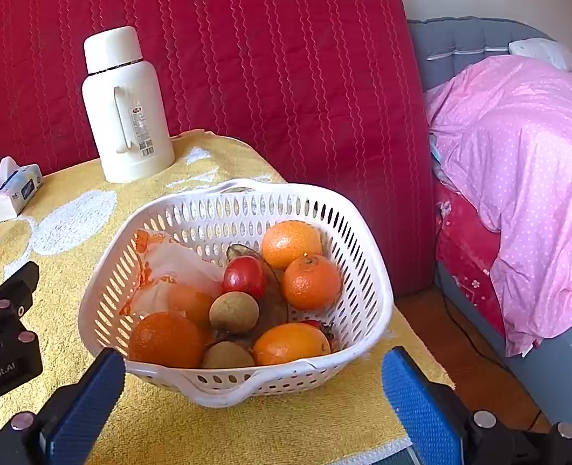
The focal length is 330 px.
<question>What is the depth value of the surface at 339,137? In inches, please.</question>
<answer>38.6 inches.</answer>
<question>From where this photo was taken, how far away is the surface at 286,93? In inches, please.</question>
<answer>36.0 inches.</answer>
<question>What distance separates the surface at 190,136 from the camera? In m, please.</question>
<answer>0.601 meters.</answer>
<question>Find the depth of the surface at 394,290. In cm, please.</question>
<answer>118.7 centimeters.</answer>
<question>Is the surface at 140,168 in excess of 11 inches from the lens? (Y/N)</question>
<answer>Y.</answer>
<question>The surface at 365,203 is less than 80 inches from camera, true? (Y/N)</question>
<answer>Y.</answer>
